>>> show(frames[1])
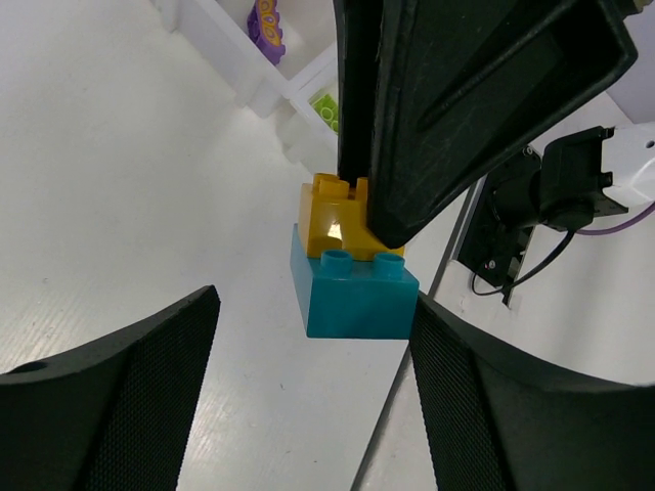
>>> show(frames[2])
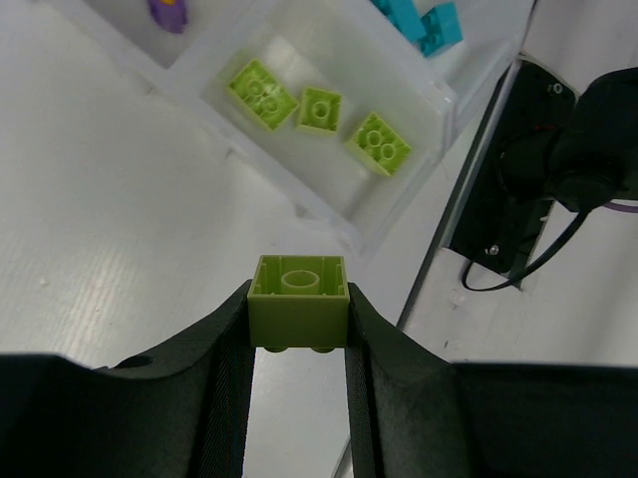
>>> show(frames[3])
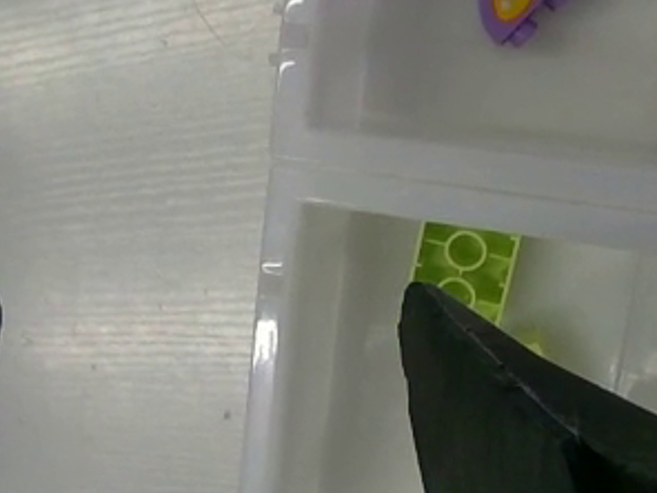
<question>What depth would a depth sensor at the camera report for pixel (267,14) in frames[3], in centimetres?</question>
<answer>30.9 cm</answer>
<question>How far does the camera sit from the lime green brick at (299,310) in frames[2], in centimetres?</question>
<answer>12.3 cm</answer>
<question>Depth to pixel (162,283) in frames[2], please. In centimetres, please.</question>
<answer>30.0 cm</answer>
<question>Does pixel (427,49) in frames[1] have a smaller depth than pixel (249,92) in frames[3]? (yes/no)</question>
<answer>Yes</answer>
